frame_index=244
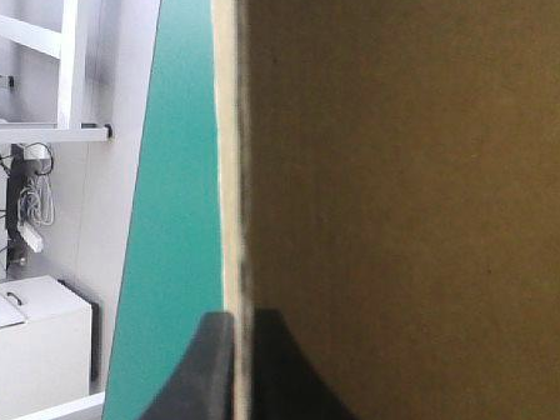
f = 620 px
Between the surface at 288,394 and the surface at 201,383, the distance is 13 millimeters.
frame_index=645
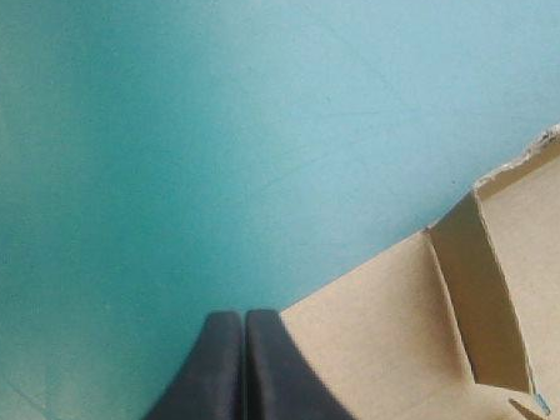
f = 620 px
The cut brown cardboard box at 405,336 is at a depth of 351 millimeters.
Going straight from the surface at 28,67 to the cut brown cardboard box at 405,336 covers 292 millimeters.
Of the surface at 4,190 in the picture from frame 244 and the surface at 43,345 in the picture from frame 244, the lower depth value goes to the surface at 43,345 in the picture from frame 244.
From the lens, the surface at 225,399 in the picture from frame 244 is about 87 millimeters away.
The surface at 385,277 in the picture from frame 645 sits 361 millimeters from the camera.
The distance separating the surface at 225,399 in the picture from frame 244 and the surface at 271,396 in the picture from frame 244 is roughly 7 millimeters.
